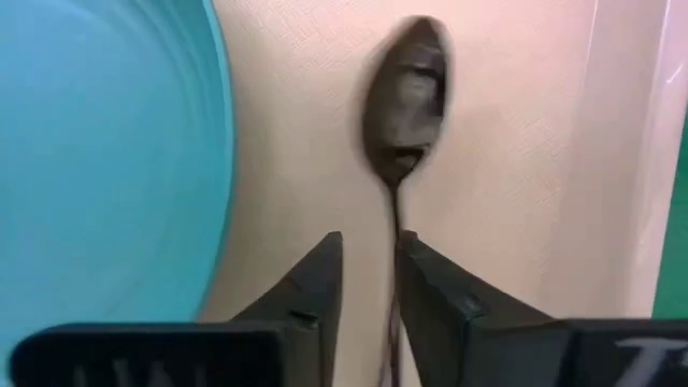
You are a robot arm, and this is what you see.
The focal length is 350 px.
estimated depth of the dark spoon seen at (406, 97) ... 4.8 inches
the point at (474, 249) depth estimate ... 5.3 inches
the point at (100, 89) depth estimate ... 5.9 inches
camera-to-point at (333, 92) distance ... 5.6 inches
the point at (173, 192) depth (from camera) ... 5.7 inches
